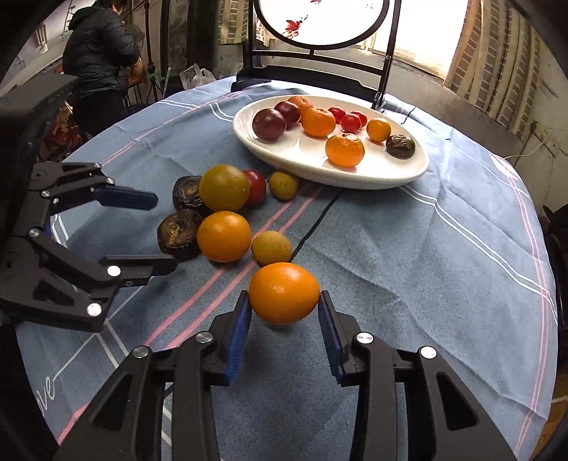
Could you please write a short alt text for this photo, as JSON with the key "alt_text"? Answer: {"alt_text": "Robot grippers at a cloth-covered table with assorted round fruits, some of them on a white plate"}
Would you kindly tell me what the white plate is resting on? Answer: The cloth-covered table
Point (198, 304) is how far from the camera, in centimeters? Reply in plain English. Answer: Approximately 13.5 centimetres.
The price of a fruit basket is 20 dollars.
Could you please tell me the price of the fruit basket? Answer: 20 dollars
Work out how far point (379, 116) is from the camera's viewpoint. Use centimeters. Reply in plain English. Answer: Looks like 29.8 centimetres.
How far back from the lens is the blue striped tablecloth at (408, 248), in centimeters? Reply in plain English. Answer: 17.1 centimetres from the camera.
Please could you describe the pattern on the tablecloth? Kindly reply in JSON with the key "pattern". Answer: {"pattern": "pink and white stripes on a blue background"}
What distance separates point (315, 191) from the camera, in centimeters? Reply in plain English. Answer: About 20.7 centimetres from the camera.
